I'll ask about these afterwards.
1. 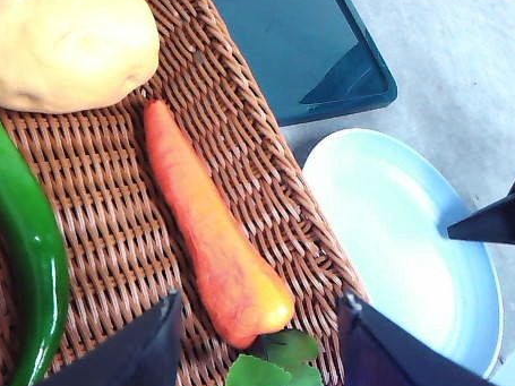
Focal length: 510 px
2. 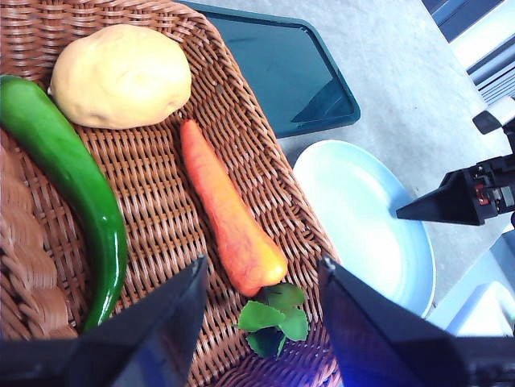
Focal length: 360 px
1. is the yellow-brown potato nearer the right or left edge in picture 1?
left
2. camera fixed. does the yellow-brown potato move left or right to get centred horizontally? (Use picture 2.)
right
